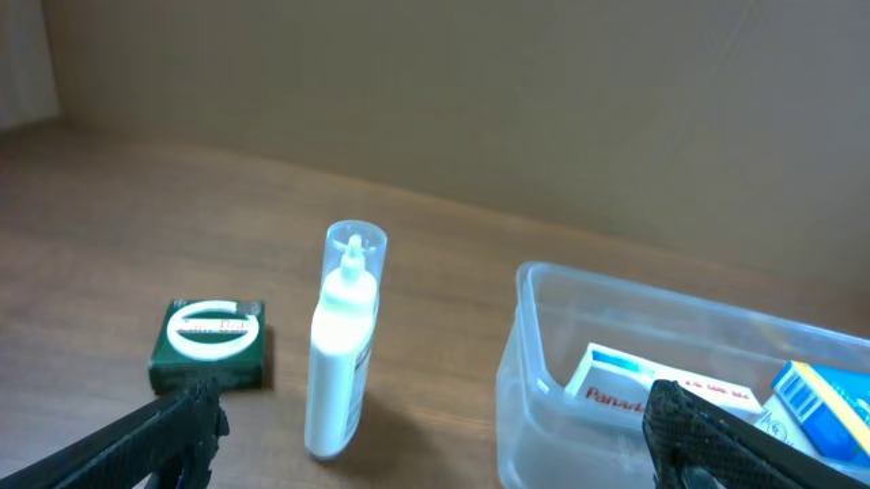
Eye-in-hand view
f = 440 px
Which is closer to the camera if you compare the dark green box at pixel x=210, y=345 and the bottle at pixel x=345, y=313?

the bottle

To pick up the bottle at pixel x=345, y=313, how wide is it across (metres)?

0.029 m

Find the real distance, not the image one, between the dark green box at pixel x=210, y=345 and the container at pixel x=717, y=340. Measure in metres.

0.350 m

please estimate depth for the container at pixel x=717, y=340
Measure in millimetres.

319 mm

